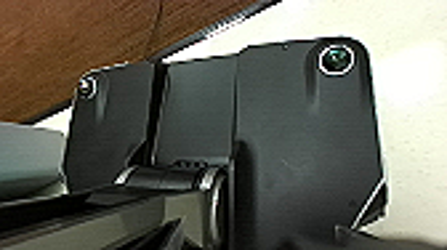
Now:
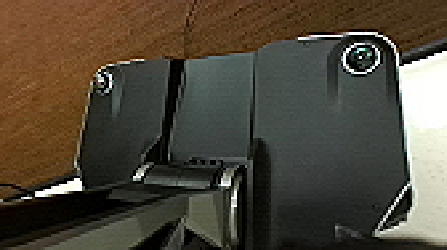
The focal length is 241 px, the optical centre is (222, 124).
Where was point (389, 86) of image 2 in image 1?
[363, 86]
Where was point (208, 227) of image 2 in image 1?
[188, 227]
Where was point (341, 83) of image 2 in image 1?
[319, 84]
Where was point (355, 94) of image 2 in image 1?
[331, 95]
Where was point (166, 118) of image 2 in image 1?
[150, 122]
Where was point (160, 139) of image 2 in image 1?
[145, 142]
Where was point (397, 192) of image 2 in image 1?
[371, 190]
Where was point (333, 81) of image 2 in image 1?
[312, 82]
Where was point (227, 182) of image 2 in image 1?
[208, 182]
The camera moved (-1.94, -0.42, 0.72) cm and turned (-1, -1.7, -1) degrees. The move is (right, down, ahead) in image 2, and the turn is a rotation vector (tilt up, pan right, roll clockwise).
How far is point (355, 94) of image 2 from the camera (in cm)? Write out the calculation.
Same point in image 1: (331, 95)
Lens distortion: small
Without the rotation = (331, 95) rotated by (1, 1.7, 1) degrees = (341, 92)
Disparity in x = 341 - 355 = -14 px
Pixels from centre = 341 - 222 = 119 px
Depth = (focal length * move right - pixels from centre * move ahead) / disparity = (241 * (-1.94) - 119 * 0.72) / (-14) = (-467.54 - 85.68) / (-14) = -553.22 / (-14) = 39.5 cm
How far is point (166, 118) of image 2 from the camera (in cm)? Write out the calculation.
Same point in image 1: (150, 122)
Lens distortion: small
Without the rotation = (150, 122) rotated by (1, 1.7, 1) degrees = (158, 117)
Disparity in x = 158 - 166 = -8 px, too small to triangulate
Depth by eye: about 50.4 cm
